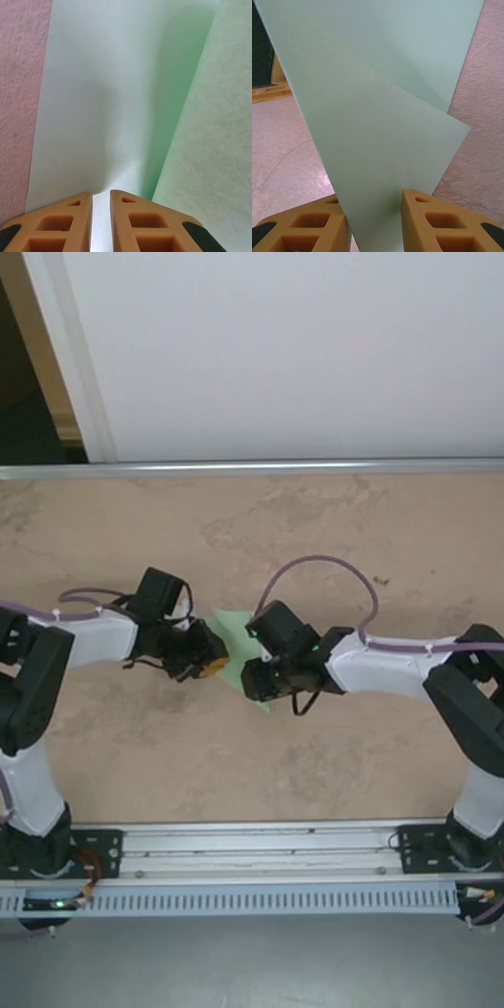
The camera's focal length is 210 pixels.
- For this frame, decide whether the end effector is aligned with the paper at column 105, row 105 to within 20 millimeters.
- Nope.
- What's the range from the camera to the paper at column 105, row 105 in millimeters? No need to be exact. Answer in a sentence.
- It's 74 millimeters away.
